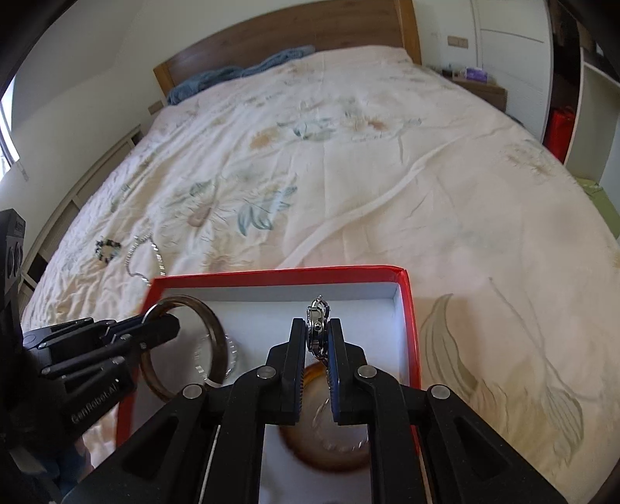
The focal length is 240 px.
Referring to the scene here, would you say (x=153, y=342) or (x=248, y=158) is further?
(x=248, y=158)

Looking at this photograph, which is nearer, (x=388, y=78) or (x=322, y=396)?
(x=322, y=396)

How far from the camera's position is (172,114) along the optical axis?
3.255 ft

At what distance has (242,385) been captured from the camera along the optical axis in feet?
0.217

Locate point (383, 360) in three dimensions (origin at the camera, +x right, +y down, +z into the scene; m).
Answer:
(0.043, 0.061, 0.138)

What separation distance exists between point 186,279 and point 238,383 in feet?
0.440

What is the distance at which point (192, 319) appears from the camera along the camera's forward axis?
166 millimetres

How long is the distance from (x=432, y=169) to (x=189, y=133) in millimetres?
747

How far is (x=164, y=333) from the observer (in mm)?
134

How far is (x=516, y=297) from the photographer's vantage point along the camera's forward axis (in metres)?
0.128

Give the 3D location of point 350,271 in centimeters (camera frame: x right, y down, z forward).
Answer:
(2.1, 0.5, 14.8)

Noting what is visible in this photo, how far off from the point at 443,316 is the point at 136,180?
2.427 ft

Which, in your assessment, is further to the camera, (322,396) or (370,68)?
(370,68)

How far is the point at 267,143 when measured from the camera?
0.371m

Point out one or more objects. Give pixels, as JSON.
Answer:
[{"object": "wooden headboard", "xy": [291, 35]}]

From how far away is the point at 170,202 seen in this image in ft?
1.072

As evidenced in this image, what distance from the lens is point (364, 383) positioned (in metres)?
0.070

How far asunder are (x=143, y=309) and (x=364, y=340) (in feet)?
0.584
